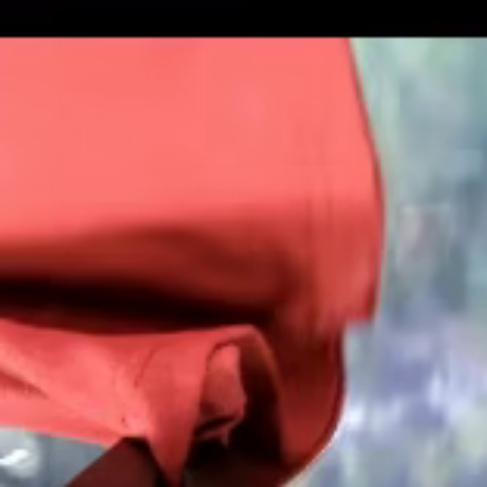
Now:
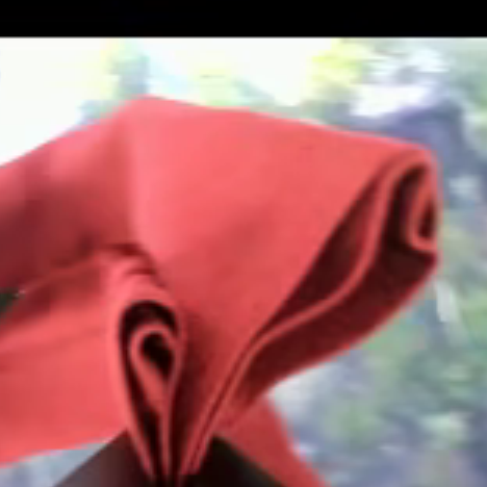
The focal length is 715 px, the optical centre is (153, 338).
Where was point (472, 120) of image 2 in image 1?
out of view
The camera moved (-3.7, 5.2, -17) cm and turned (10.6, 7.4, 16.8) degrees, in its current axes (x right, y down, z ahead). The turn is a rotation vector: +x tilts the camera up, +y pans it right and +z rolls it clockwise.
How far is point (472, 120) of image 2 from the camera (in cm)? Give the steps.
Match in image 1: out of view, so can't triangulate
Depth by eye ≈ 36.2 cm
